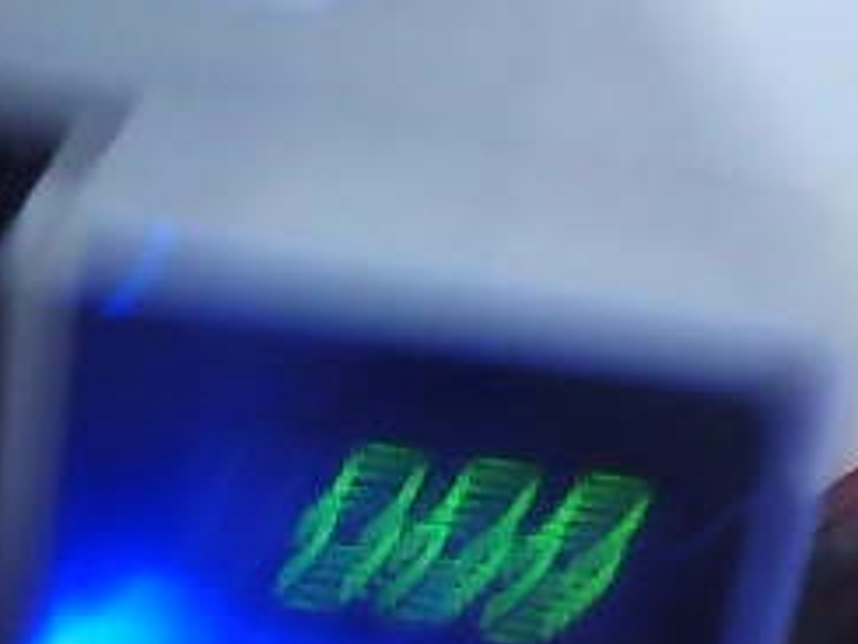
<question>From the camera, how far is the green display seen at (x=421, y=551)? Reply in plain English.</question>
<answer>Seen from the camera, the green display seen at (x=421, y=551) lies at a depth of 0.161m.</answer>
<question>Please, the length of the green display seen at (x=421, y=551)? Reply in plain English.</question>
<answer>Taking its longest dimension, the green display seen at (x=421, y=551) measures about 0.032m.</answer>
